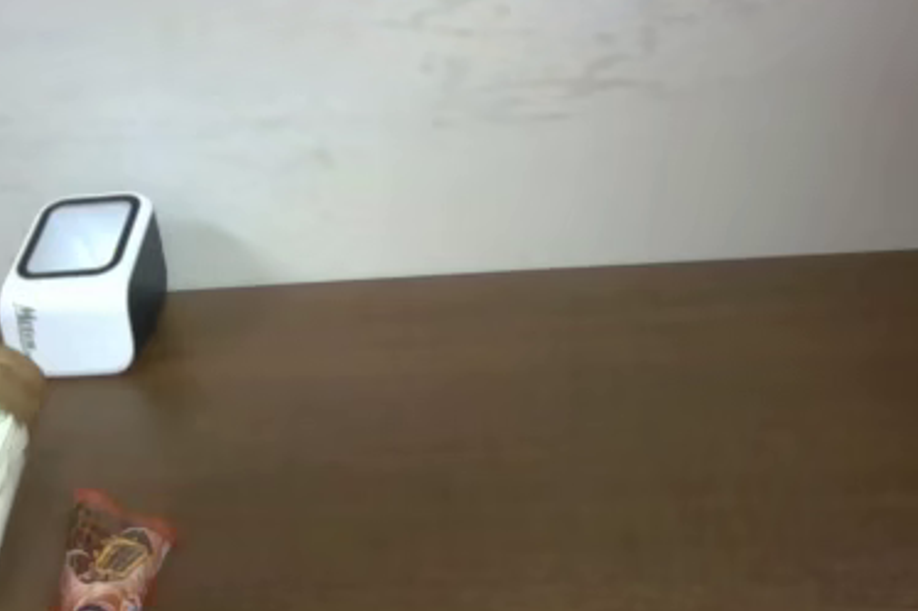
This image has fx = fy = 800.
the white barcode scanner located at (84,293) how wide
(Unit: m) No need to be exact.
Approx. 0.11 m
